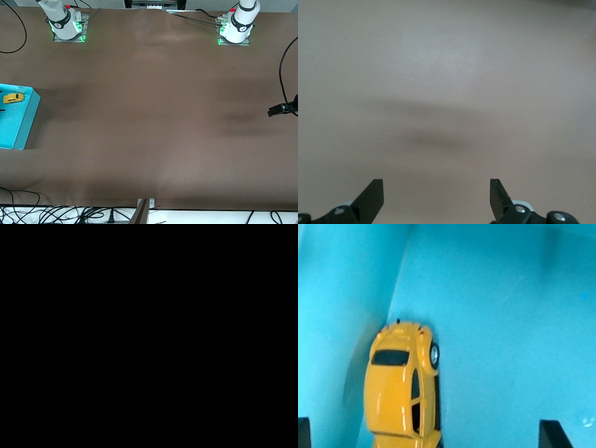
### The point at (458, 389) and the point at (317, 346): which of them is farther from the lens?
The point at (458, 389)

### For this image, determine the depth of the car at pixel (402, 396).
25.7 cm

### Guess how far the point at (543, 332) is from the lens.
25.3 cm

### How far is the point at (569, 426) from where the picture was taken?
25.6 cm

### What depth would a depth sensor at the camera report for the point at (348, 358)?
26.9 cm

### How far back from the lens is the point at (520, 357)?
26.1 cm

